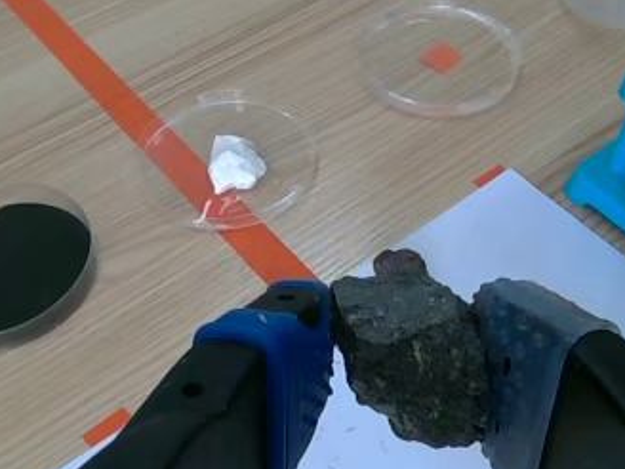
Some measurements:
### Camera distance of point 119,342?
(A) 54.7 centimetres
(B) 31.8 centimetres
B

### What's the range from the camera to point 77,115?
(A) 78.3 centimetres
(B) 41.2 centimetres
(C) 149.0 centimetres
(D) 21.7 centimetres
B

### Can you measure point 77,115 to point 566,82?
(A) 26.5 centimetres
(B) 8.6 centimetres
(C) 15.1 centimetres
A

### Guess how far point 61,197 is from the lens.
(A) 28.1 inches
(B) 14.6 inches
B

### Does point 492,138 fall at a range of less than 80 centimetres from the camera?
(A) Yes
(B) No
A

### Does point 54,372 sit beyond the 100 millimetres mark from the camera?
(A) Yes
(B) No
A

